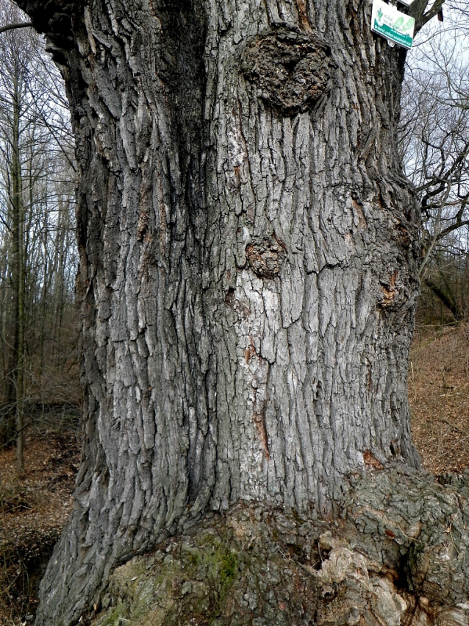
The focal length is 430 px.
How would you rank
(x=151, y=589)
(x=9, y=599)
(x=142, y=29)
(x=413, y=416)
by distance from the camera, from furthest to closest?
(x=413, y=416) > (x=9, y=599) > (x=142, y=29) > (x=151, y=589)

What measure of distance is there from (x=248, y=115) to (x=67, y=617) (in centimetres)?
205

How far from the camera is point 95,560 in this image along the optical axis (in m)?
1.74

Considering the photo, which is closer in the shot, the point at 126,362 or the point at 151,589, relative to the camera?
the point at 151,589

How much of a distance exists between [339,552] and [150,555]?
0.71 m

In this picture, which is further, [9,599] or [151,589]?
[9,599]

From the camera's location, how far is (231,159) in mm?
1719

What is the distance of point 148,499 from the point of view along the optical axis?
5.83 feet

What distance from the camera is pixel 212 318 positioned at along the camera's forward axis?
5.73 ft

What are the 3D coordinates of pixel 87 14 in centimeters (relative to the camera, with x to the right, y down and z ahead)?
(-62, -126, 181)

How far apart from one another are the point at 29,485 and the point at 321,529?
259 inches

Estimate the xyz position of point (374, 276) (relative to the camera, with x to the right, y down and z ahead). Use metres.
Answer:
(0.58, -0.15, 1.80)

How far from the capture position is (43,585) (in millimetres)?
1878

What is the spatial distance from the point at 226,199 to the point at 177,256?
0.32 metres

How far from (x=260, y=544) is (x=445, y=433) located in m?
5.90

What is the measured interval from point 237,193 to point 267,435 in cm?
96

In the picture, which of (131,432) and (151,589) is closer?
(151,589)

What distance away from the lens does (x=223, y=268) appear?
173 centimetres

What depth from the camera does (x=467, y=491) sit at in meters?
1.71

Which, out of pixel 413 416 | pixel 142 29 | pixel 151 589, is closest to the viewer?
pixel 151 589

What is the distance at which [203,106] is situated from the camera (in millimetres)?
1772

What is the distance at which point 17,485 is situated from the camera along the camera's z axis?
21.3ft

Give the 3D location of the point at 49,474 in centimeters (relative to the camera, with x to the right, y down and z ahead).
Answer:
(-319, 278, 744)
